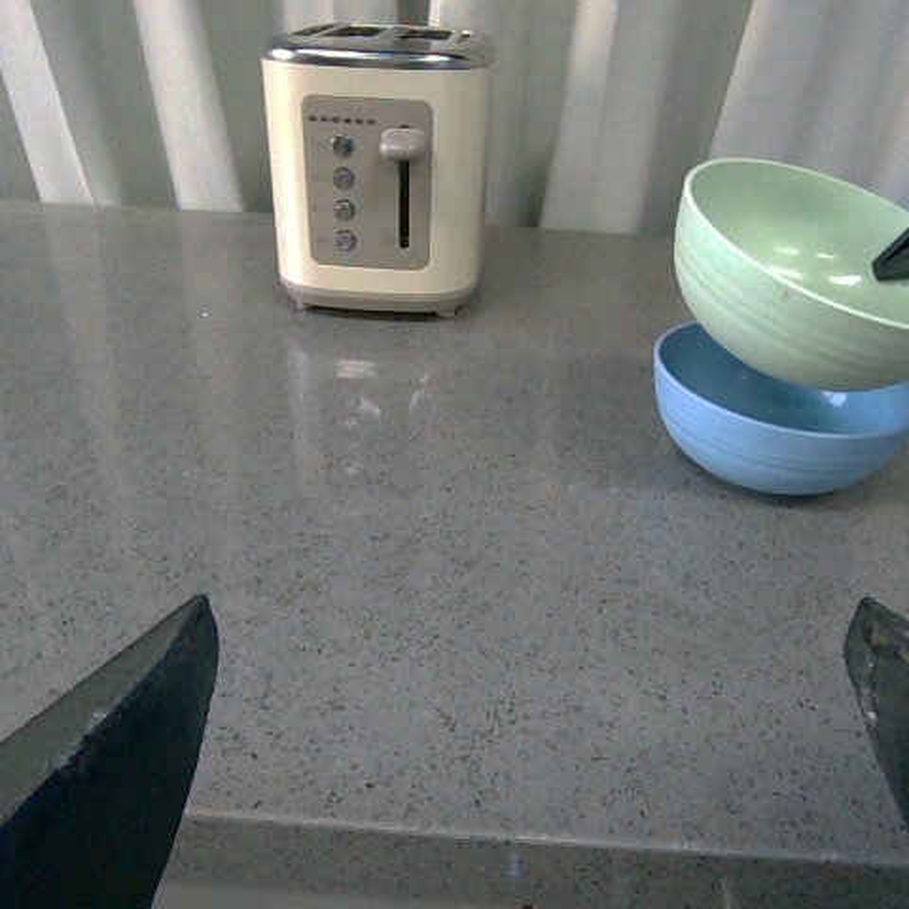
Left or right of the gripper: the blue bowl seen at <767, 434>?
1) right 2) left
1) right

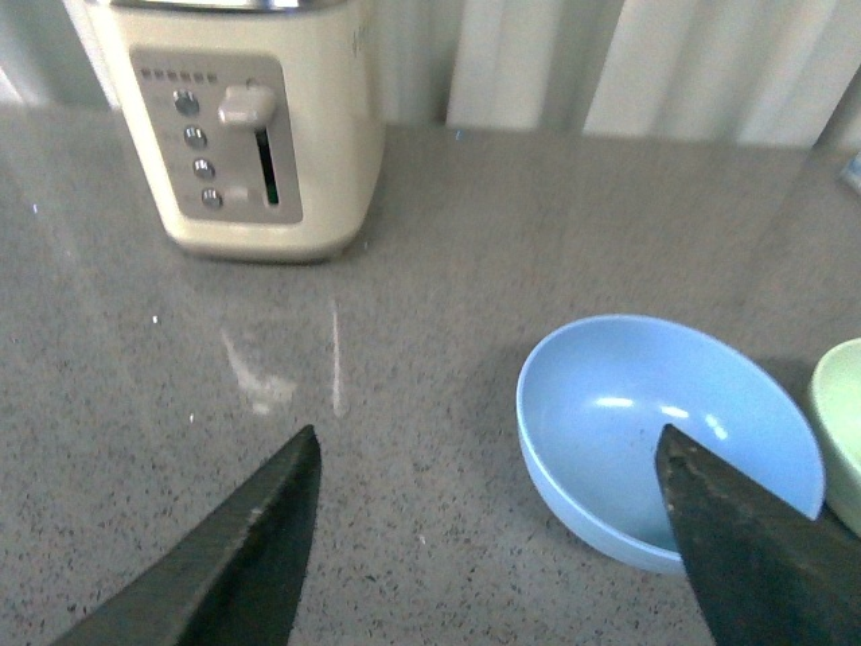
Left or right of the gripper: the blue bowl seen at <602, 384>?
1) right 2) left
1) right

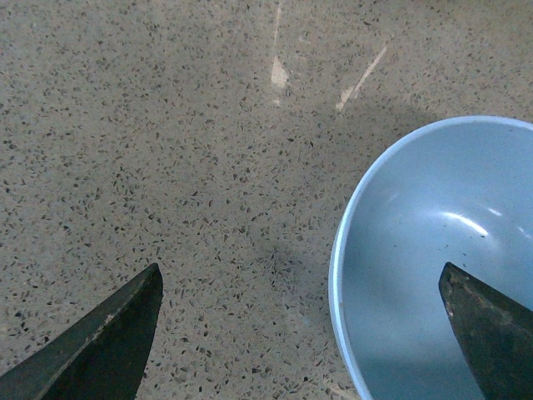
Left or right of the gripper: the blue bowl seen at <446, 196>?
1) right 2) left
1) right

